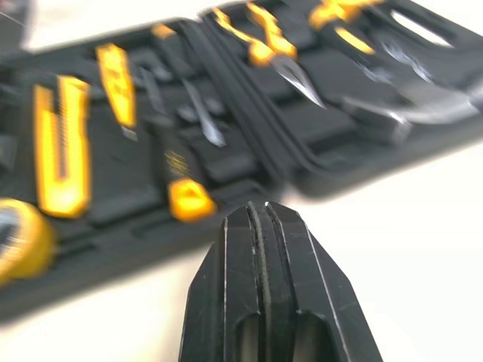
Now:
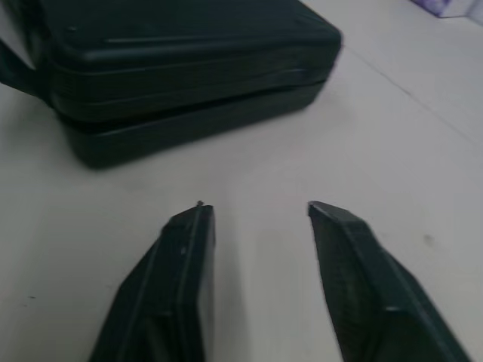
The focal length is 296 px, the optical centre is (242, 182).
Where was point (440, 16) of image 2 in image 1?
out of view
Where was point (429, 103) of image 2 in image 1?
out of view
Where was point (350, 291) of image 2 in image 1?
on the gripper
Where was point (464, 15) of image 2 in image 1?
out of view
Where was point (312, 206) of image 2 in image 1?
on the gripper
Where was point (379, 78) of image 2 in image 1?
out of view
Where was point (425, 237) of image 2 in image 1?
out of view
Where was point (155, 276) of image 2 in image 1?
on the gripper
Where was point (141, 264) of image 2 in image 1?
on the gripper
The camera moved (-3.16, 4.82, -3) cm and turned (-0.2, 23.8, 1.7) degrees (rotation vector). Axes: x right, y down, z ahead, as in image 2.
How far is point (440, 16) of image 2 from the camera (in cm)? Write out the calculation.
Same point in image 1: out of view, so can't triangulate
Estimated depth: about 50.6 cm
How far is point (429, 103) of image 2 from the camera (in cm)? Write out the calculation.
Same point in image 1: out of view, so can't triangulate
Estimated depth: about 29.4 cm
